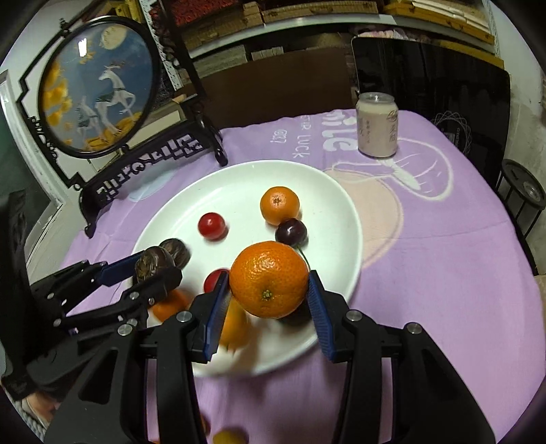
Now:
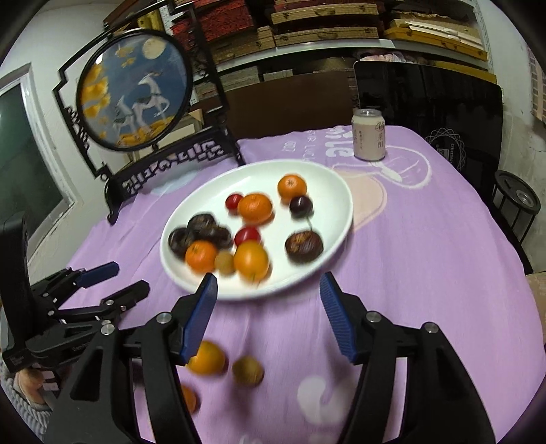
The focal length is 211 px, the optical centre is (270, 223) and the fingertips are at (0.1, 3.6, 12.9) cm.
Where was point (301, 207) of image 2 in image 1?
[291, 238]
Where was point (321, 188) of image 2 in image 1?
[318, 201]
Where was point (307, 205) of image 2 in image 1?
[299, 234]
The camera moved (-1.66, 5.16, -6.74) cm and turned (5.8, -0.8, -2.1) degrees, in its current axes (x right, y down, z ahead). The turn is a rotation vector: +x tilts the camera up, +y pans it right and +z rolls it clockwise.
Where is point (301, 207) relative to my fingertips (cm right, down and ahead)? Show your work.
Same point in image 1: (291, 238)
Lens distortion: small
With the camera's turn undone = (291, 238) rotated by (-5.8, 0.8, 2.1) degrees = (293, 261)
Disparity in y = 261 − 207 = 54 px
Pixels from centre = 261 − 223 = 38 px
Depth = (focal length × move down − pixels from centre × move ahead) ÷ disparity = (211 × 5.16 − 38 × (-6.74)) ÷ 54 = (1088.76 − (-256.12)) ÷ 54 = 1344.88 ÷ 54 = 24.9 cm
Right of the camera = (x − centre x) × depth ÷ focal length = (301 − 270) × 24.9 ÷ 211 = 3.7 cm
Down from the camera = (y − centre y) × depth ÷ focal length = (207 − 223) × 24.9 ÷ 211 = -1.9 cm
Offset = (right, down, depth) − fingertips = (3.7, -1.9, 24.9) − (0.1, 3.6, 12.9) = (3.6, -5.5, 12.0) cm
Would the fingertips close on that exact spot? no
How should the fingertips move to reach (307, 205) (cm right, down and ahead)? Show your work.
Same point in image 1: (299, 234)
Lens distortion: small
With the camera's turn undone = (299, 234) rotated by (-5.8, 0.8, 2.1) degrees = (302, 257)
Disparity in y = 257 − 205 = 52 px
Pixels from centre = 257 − 223 = 34 px
Depth = (focal length × move down − pixels from centre × move ahead) ÷ disparity = (211 × 5.16 − 34 × (-6.74)) ÷ 52 = (1088.76 − (-229.16)) ÷ 52 = 1317.92 ÷ 52 = 25.3 cm
Right of the camera = (x − centre x) × depth ÷ focal length = (307 − 270) × 25.3 ÷ 211 = 4.4 cm
Down from the camera = (y − centre y) × depth ÷ focal length = (205 − 223) × 25.3 ÷ 211 = -2.2 cm
Offset = (right, down, depth) − fingertips = (4.4, -2.2, 25.3) − (0.1, 3.6, 12.9) = (4.3, -5.8, 12.4) cm
Would the fingertips close on that exact spot? no
